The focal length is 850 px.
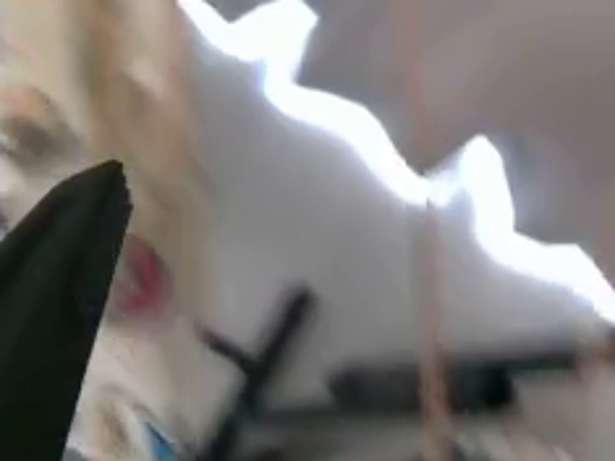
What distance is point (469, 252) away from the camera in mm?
1273

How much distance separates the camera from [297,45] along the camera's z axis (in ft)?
3.742

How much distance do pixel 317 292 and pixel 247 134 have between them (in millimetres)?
244

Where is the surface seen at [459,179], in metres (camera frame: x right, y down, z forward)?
(0.225, -0.076, 1.223)

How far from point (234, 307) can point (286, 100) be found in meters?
0.308

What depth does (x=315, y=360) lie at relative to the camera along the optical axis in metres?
1.185

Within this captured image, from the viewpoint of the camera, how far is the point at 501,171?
3.789ft

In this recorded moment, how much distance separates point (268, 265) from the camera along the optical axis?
1194 millimetres

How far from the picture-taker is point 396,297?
1232 mm

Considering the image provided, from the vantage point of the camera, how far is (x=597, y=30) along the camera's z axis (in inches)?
33.13

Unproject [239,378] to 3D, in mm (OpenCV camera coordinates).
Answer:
(-87, 198, 1157)

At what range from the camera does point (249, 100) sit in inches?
47.89

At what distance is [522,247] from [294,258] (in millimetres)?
350

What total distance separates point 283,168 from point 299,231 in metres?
0.093

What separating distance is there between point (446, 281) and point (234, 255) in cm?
32.0

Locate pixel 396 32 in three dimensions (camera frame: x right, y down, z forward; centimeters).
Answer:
(11.0, -23.9, 100.8)

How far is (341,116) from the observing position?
4.018ft
